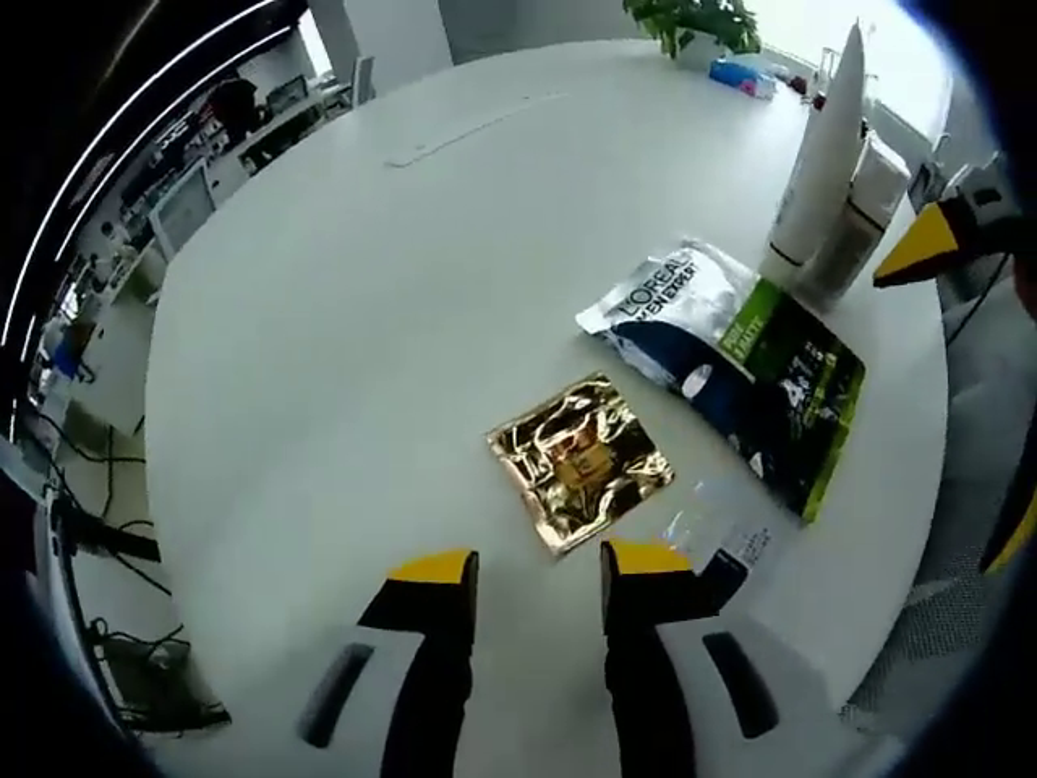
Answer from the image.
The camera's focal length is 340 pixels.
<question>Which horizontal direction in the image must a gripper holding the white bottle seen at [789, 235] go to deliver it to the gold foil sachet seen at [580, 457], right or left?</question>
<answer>Left.</answer>
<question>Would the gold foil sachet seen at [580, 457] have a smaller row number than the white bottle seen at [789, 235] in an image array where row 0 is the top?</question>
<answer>No.</answer>
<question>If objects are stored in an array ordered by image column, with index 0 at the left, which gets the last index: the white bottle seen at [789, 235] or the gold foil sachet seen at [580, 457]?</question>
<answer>The white bottle.</answer>
